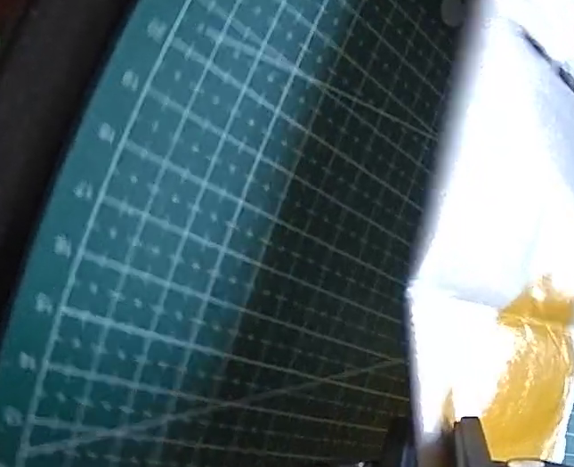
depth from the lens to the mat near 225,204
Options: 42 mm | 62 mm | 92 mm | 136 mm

136 mm

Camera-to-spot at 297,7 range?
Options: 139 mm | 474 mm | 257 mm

139 mm

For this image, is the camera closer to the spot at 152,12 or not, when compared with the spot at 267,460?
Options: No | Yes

Yes

